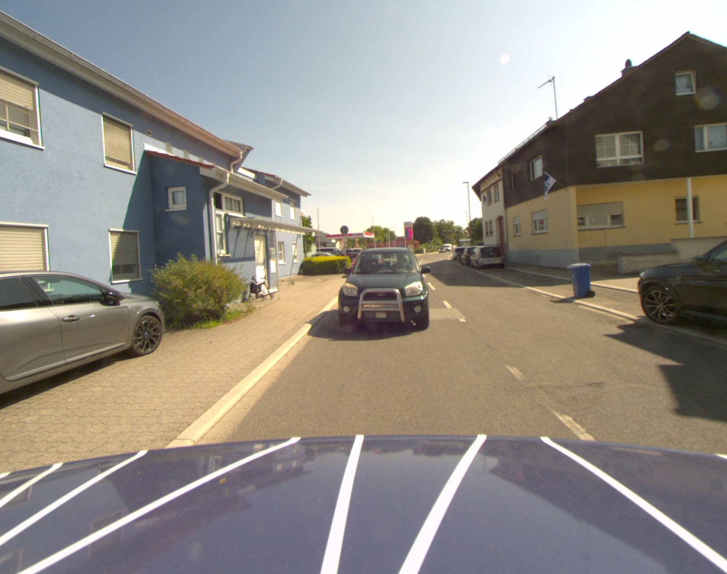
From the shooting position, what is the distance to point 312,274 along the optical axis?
24.2 metres

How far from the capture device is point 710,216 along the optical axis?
693 inches

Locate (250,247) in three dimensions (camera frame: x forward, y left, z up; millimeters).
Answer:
(12342, 3917, 1393)

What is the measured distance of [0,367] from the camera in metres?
3.60

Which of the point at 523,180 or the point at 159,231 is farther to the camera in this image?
the point at 523,180

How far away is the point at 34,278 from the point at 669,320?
11644mm

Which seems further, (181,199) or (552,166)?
(552,166)

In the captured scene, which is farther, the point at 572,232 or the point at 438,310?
the point at 572,232

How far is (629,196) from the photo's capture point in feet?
60.3

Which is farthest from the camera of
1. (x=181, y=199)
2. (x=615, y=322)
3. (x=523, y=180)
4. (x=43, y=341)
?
(x=523, y=180)

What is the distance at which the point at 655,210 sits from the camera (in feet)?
59.5

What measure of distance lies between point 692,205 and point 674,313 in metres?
18.0

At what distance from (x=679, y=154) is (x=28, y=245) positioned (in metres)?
23.9

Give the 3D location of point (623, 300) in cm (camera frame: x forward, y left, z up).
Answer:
(982, -696, -34)

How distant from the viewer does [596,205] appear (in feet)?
61.9

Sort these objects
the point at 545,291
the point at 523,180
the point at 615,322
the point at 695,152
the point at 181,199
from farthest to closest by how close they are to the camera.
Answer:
the point at 523,180, the point at 695,152, the point at 545,291, the point at 181,199, the point at 615,322

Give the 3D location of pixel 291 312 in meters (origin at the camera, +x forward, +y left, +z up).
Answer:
(10.17, 2.01, -0.69)

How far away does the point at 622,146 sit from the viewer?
17119mm

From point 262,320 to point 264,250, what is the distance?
5392 mm

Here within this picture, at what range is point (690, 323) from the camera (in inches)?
234

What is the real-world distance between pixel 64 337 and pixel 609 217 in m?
22.4

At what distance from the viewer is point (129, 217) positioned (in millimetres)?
8962

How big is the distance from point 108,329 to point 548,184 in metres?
18.9
